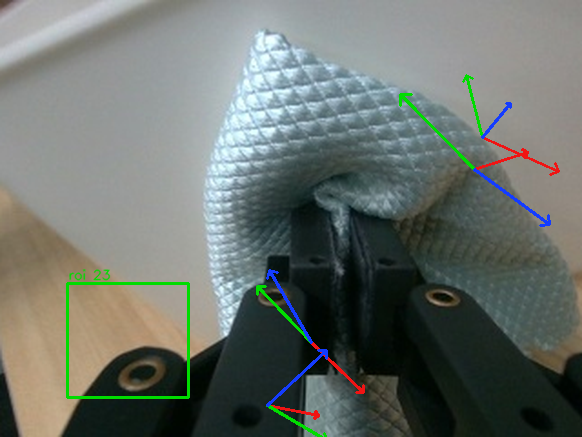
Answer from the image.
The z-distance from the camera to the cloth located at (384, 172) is 88 mm.
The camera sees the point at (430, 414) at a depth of 66 mm.
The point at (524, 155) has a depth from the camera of 121 mm.
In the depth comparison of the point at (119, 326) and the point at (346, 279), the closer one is the point at (346, 279).
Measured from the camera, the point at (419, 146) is 83 mm away.
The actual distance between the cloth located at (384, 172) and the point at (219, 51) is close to 50 mm.
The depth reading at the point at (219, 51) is 97 mm.
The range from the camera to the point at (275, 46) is 78 mm.
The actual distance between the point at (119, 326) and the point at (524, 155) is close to 220 mm.
